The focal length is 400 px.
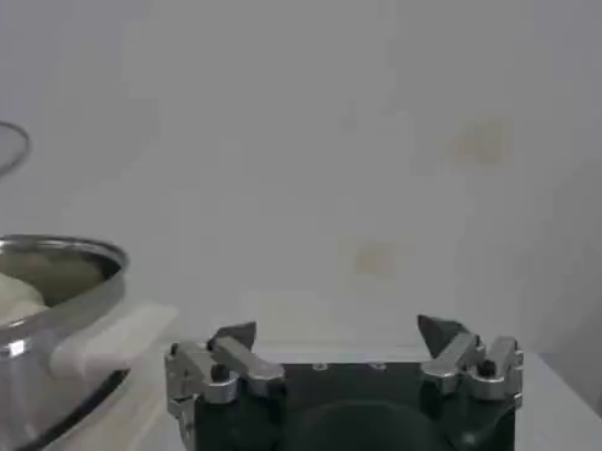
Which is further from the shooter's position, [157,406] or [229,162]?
[229,162]

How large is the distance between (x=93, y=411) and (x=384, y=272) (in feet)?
1.440

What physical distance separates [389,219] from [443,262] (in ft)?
0.352

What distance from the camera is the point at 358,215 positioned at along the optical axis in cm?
59.0

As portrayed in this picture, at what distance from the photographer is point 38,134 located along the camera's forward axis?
0.599 metres

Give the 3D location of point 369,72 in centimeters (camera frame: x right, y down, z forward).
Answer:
(9.5, -20.9, 54.7)

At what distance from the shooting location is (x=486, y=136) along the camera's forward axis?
0.553m

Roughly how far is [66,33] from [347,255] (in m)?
0.503

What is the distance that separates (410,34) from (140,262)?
0.514m

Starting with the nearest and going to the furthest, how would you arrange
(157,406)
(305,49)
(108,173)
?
(157,406) → (305,49) → (108,173)

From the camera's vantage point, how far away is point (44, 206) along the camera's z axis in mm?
621

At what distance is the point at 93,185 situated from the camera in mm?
608

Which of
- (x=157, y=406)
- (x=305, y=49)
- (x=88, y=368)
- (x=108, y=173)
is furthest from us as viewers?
(x=108, y=173)

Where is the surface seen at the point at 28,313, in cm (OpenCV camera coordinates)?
(-23.6, 7.6, 35.4)

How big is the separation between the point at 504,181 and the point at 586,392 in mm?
382

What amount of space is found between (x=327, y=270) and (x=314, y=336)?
0.113 metres

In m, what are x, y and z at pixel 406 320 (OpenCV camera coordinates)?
(0.166, 0.149, 0.620)

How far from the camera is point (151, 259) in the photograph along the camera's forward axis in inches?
24.70

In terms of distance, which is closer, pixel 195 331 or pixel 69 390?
pixel 69 390

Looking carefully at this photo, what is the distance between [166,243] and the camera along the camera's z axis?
620 millimetres

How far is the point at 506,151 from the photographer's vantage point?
555 millimetres

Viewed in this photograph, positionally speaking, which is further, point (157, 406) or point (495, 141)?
point (495, 141)

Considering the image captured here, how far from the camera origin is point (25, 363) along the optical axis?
21.6 cm
